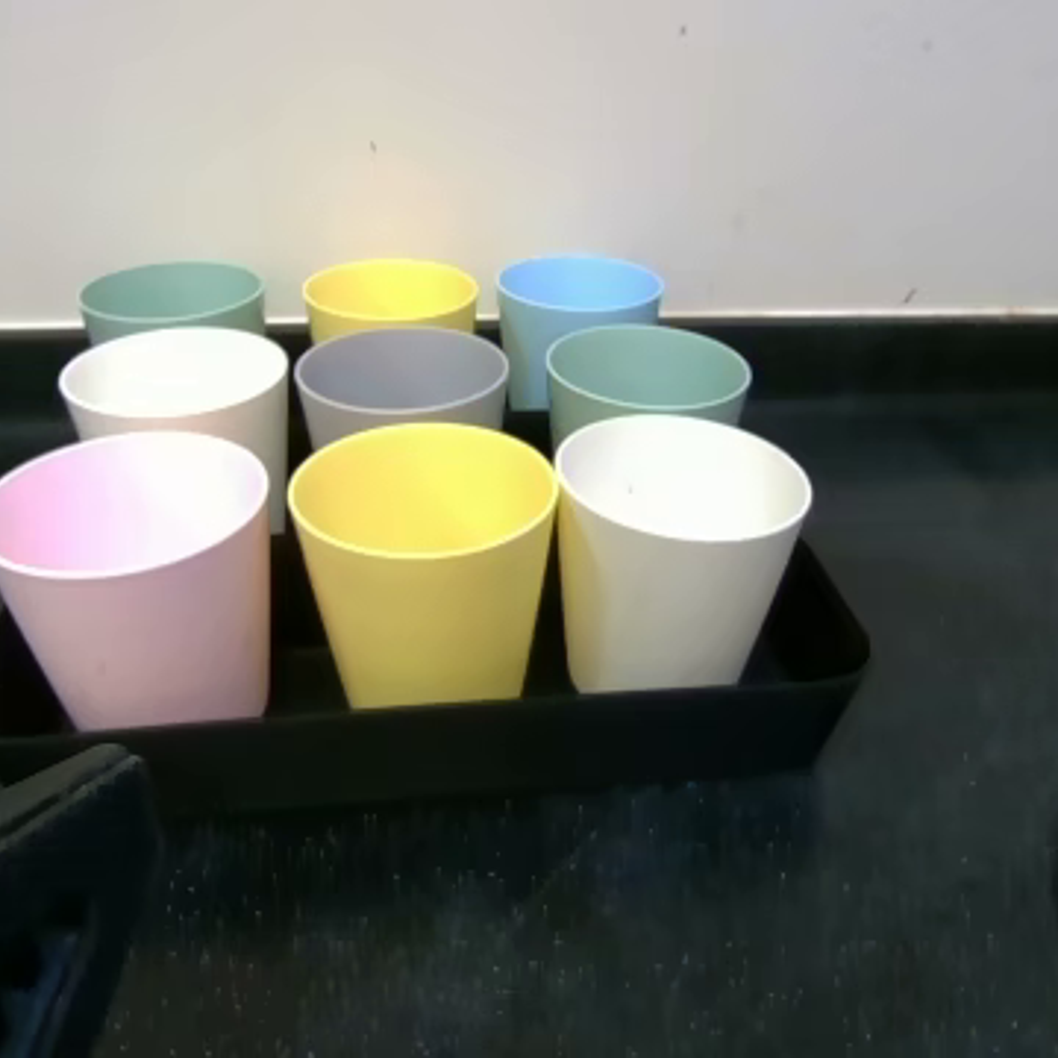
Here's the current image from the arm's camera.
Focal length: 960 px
To keep the white cup at (683, 509) from colliding with the yellow cup at (421, 498), which sideways direction in the image should it not be moved, left or right? Return JSON. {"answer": "left"}
Looking at a see-through print of this image from behind, is the white cup at (683, 509) to the left or right of the yellow cup at (421, 498)? Return JSON. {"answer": "left"}
